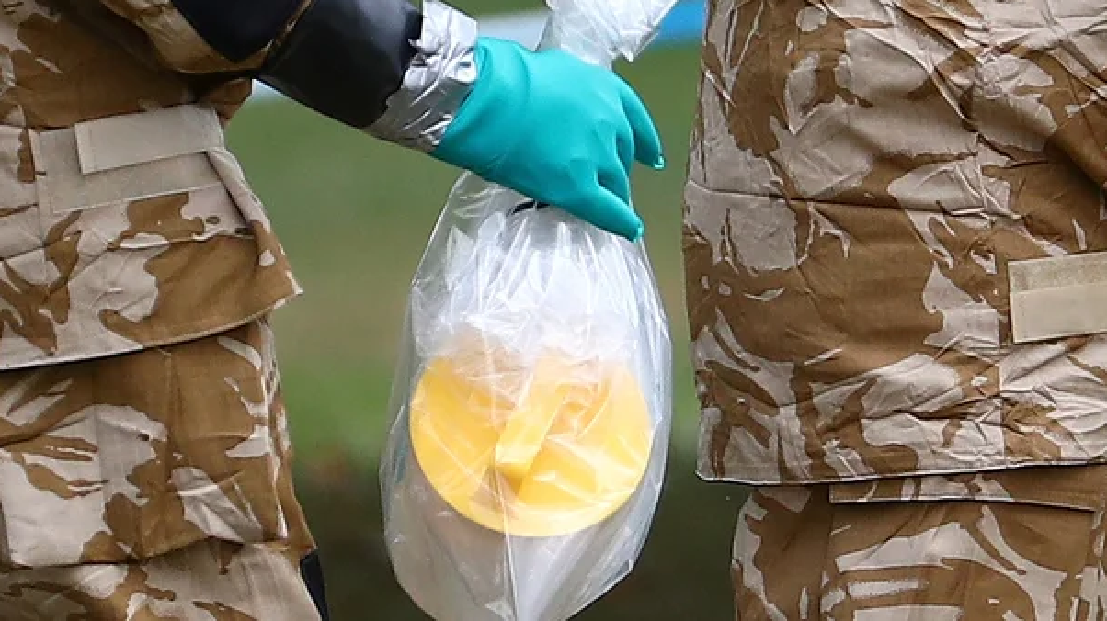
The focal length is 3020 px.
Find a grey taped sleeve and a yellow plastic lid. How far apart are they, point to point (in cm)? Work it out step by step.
Grey taped sleeve: pixel (433, 81), depth ≈ 194.8 cm
Yellow plastic lid: pixel (530, 438), depth ≈ 198.6 cm
Offset in the image plane ≈ 24.1 cm
Depth offset = 198.6 − 194.8 = 3.8 cm
Total distance = √(offset in the image plane² + depth offset²) = √(24.1² + 3.8²) = 24.4 cm
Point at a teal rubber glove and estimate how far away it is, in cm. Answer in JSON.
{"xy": [554, 133], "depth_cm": 200.0}
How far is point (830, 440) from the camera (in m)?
1.838
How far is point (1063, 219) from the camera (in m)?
1.803
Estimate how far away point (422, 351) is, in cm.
206.1
